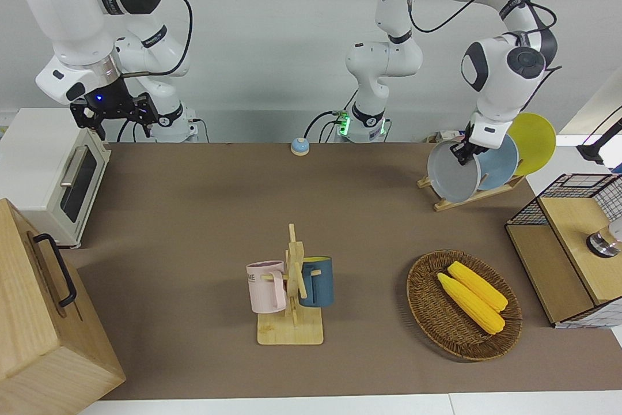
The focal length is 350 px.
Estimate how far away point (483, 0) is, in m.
0.82
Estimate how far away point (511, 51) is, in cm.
69.5
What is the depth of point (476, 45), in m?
0.77
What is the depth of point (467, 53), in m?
0.78
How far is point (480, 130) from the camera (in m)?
0.80
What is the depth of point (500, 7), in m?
0.82
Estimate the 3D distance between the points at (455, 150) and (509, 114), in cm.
16.6
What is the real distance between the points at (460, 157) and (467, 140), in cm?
5.7
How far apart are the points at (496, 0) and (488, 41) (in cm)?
14.1
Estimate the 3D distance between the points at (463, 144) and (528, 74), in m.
0.25
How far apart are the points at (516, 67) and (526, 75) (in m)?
0.02
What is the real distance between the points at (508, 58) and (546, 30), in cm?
15.0
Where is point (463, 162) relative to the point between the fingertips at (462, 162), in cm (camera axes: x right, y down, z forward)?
-1.0, 0.3, -2.2
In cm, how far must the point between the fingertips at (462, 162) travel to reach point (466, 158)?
4.9
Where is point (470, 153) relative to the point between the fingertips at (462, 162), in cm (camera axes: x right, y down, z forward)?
-2.1, -1.4, -7.8
